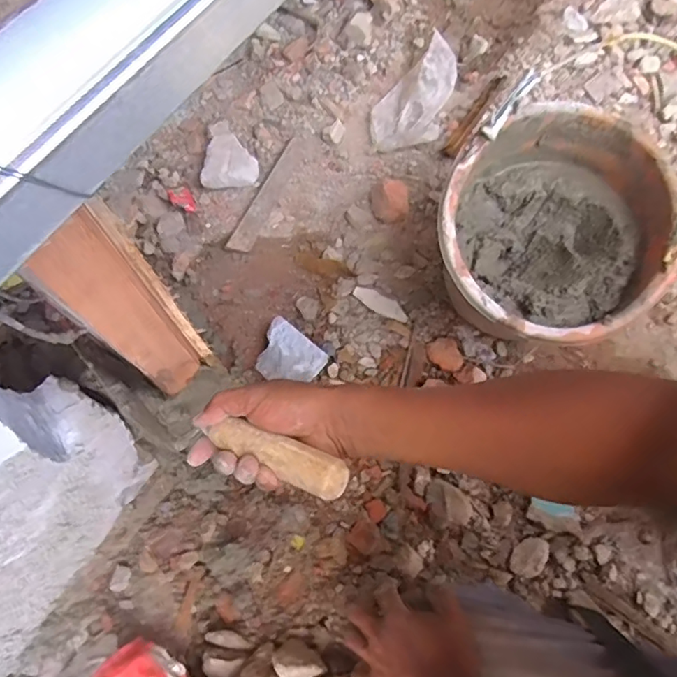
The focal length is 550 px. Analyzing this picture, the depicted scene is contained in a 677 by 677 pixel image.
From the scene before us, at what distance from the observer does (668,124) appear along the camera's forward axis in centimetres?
82.9

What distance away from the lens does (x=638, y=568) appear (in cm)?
64.1

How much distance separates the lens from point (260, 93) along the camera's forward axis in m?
0.899

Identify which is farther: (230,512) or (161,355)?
(230,512)

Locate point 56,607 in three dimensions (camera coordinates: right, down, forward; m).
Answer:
(-0.312, 0.298, 0.609)

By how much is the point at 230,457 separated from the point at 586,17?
0.913 metres

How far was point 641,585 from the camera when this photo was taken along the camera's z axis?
636 millimetres

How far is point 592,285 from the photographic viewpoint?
59.5 cm

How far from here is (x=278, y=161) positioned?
2.795ft

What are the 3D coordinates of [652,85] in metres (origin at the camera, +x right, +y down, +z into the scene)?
(0.485, -0.391, 0.849)

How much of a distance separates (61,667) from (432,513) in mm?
448

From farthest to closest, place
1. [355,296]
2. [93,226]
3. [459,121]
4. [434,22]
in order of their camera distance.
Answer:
[434,22] > [459,121] > [355,296] > [93,226]

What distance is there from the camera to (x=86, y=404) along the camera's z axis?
20.21 inches

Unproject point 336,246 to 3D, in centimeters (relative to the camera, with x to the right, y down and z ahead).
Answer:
(-0.3, -13.2, 78.6)

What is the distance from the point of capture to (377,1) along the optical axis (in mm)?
920

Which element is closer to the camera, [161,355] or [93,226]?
[93,226]

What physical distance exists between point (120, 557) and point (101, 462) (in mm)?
162

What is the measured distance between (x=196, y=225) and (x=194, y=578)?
1.572 feet

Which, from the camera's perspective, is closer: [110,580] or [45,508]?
[45,508]

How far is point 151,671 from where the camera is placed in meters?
0.554

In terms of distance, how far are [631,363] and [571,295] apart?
18.4cm

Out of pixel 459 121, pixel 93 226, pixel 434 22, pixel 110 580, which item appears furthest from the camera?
pixel 434 22

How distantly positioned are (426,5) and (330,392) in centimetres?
83.6
